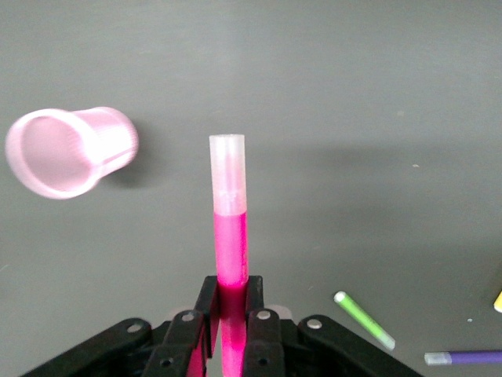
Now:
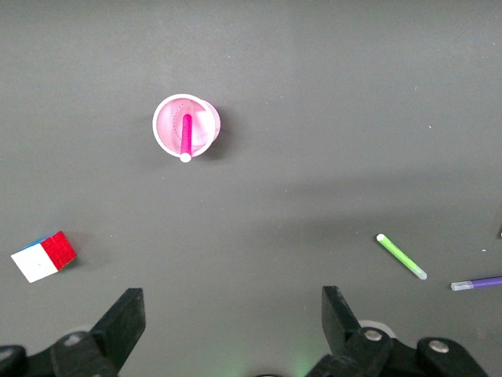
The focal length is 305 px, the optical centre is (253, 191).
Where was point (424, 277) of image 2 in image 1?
[392, 346]
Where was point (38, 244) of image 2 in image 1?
out of view
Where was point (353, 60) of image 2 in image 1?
[316, 68]
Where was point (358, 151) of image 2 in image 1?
[318, 190]
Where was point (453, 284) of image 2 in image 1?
[427, 356]
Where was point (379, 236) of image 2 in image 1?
[338, 294]
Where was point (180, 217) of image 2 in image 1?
[89, 252]
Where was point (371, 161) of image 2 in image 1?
[334, 203]
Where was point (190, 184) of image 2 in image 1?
[101, 213]
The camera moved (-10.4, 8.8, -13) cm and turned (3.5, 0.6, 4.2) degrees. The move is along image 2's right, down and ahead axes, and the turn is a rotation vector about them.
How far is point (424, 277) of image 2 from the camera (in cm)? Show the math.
Match in image 1: (392, 346)
Lens distortion: small
Without the rotation = (392, 346) rotated by (-3.5, -0.6, -4.2) degrees = (405, 358)
Disparity in y = 358 - 277 = 81 px
Pixels from centre = 358 - 191 = 167 px
Depth = (focal length * move down - pixels from centre * move ahead) / disparity = (305 * 8.8 - 167 * (-13)) / 81 = (2684 - (-2171)) / 81 = 4855 / 81 = 59.9 cm
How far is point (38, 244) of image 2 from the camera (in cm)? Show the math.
Match in image 1: out of view, so can't triangulate
Depth ≈ 52.2 cm
